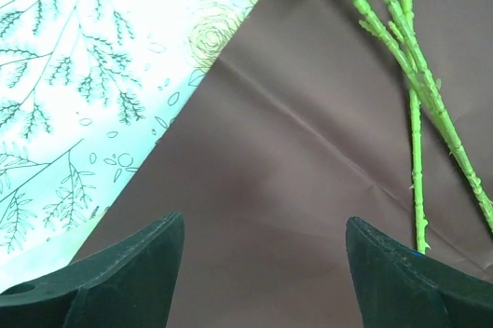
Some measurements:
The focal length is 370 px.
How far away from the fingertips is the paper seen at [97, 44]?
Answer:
5.1 inches
